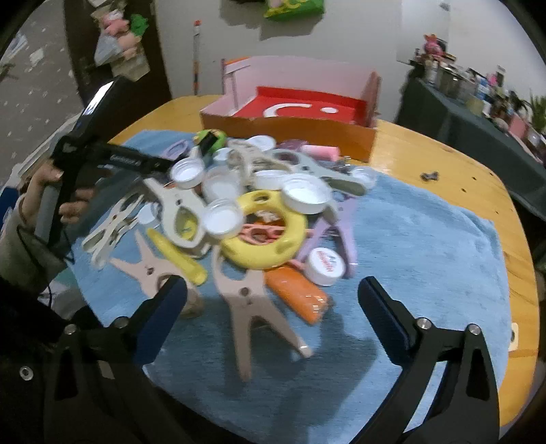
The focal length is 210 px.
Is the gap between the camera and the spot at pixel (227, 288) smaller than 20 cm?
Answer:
Yep.
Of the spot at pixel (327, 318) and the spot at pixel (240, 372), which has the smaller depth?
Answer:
The spot at pixel (240, 372).
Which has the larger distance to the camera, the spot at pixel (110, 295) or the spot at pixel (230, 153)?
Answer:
The spot at pixel (230, 153).
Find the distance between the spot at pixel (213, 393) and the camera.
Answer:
10.7 cm.
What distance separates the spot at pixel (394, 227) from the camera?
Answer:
19.2 cm.
